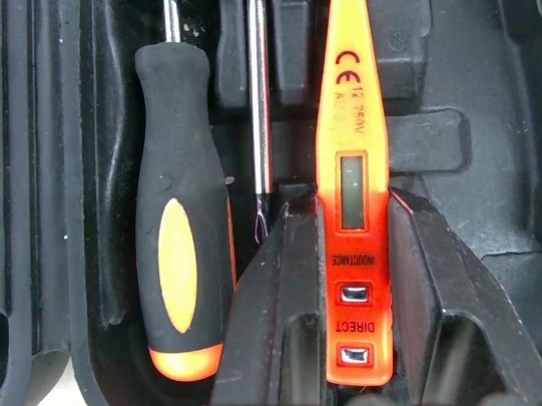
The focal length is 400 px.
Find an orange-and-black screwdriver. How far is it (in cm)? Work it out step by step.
Pixel: (180, 271)
Endpoints: (141, 163), (218, 157)
Size in pixels = sqrt((218 - 141)^2 + (163 - 157)^2) = 77 px
Physical size ≈ 1.8 cm
Depth = focal length * physical size / size in pixels = 400 * 1.8 / 77 = 9.4 cm
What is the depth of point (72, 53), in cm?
9.1
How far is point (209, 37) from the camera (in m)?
0.105
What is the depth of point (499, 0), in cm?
11.9
